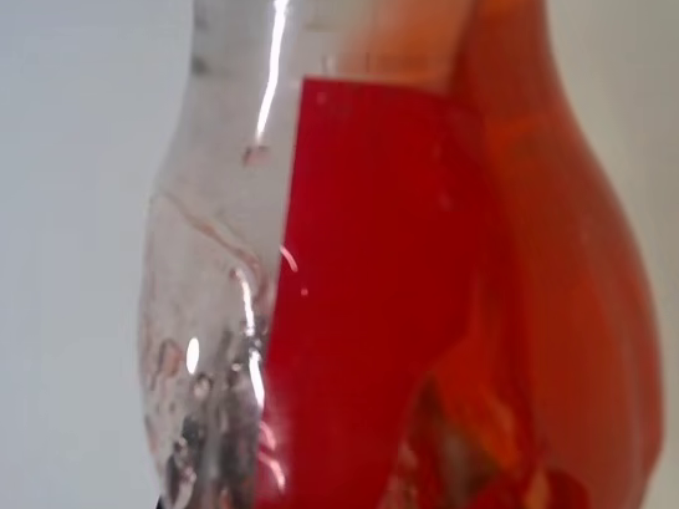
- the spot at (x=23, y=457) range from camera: 13.3 in
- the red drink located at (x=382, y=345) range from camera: 6.2 in
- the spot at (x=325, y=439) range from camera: 2.7 in
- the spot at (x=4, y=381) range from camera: 13.2 in
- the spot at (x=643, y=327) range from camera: 8.3 in
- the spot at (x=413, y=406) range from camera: 3.5 in
